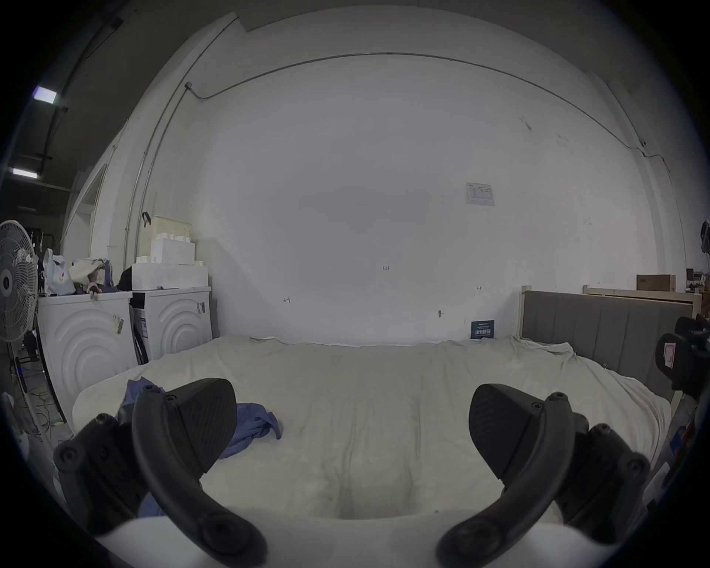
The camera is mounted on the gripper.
Give the depth of pixel <482, 199> relative to the camera.
(A) 0.60 m
(B) 1.19 m
B
Give the depth of pixel <456, 208> relative to the camera.
(A) 1.21 m
(B) 0.37 m
(C) 0.82 m
(D) 0.55 m
A
Give the depth of pixel <407, 158> relative to the camera.
(A) 1.23 m
(B) 0.86 m
A
